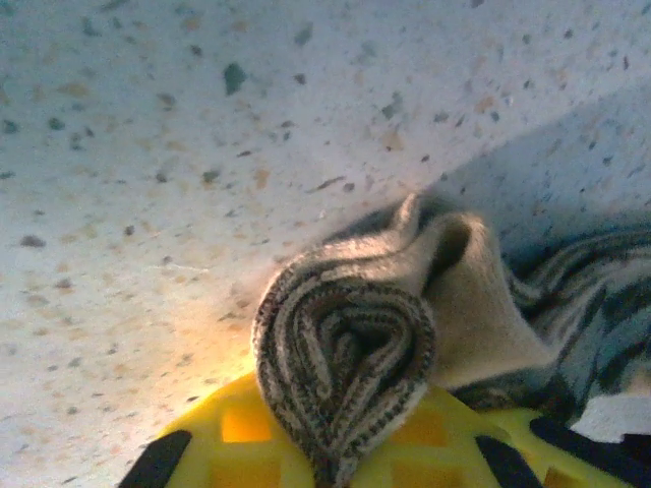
Where along the depth axis is pixel column 611, row 160, counting from the camera in meters? -> 0.096
Estimate the real-world distance between the brown-and-beige argyle sock near column 346, row 346 and pixel column 4, row 131. [meters] -> 0.065
From the camera, how far is the brown-and-beige argyle sock near column 346, row 346 in meters? -> 0.080
Would you say pixel column 19, row 419 or pixel column 4, row 131 is farther from the camera? -> pixel column 19, row 419
